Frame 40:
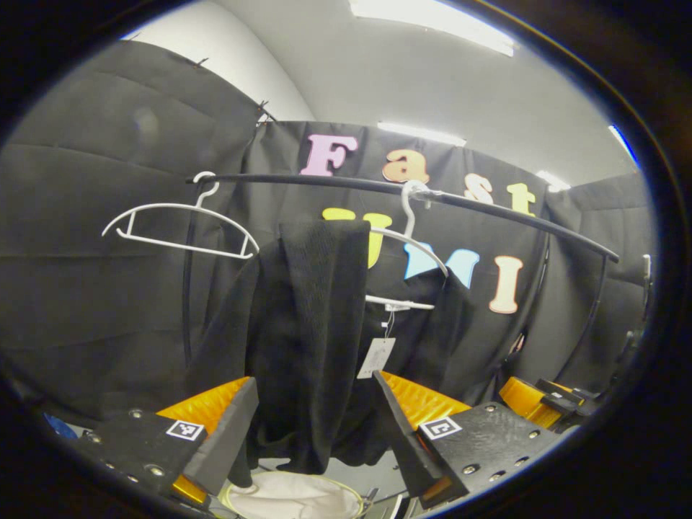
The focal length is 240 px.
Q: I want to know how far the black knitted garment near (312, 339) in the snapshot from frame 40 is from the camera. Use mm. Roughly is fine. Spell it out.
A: two hundred thirty millimetres
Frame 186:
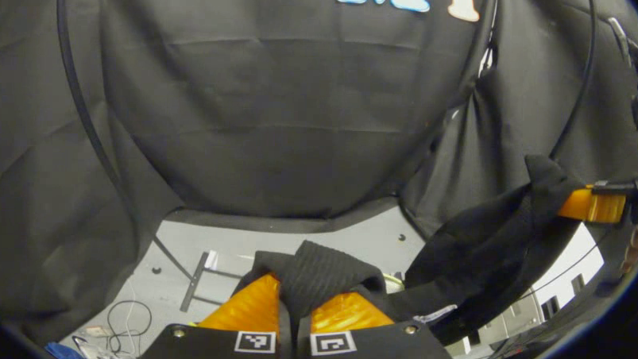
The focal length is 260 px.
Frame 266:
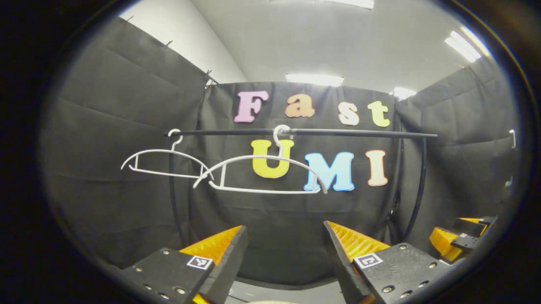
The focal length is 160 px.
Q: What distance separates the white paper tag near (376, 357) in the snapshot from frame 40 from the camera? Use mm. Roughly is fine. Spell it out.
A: three hundred seventy-nine millimetres
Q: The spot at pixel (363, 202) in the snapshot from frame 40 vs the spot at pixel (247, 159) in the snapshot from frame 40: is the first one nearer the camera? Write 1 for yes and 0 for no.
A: 1
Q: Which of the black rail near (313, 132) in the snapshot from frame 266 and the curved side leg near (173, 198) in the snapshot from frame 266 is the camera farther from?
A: the curved side leg
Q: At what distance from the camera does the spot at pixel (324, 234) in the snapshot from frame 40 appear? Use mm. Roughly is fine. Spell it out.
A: two hundred forty-three millimetres
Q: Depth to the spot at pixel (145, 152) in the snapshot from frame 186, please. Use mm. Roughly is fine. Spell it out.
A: eight hundred eighty-four millimetres
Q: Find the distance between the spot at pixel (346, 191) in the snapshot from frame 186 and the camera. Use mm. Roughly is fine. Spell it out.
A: one thousand two hundred thirty-eight millimetres
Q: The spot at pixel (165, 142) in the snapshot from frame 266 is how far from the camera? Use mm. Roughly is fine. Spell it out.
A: one thousand twenty-five millimetres
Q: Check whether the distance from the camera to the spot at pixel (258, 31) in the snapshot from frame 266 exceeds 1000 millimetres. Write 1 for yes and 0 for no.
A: 1
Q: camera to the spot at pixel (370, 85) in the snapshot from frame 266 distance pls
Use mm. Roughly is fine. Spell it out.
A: two thousand six hundred ninety-one millimetres
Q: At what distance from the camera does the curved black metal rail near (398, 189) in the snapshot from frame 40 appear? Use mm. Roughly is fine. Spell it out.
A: three hundred forty-eight millimetres
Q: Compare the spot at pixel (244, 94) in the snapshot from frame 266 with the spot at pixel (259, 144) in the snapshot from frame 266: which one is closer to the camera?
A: the spot at pixel (259, 144) in the snapshot from frame 266
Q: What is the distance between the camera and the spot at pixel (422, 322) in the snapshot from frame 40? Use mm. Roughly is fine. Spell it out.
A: three hundred eighty-six millimetres
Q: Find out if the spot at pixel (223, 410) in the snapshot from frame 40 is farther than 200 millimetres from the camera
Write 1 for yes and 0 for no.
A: 0
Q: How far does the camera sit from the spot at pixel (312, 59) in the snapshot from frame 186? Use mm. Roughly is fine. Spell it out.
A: seven hundred ninety-three millimetres
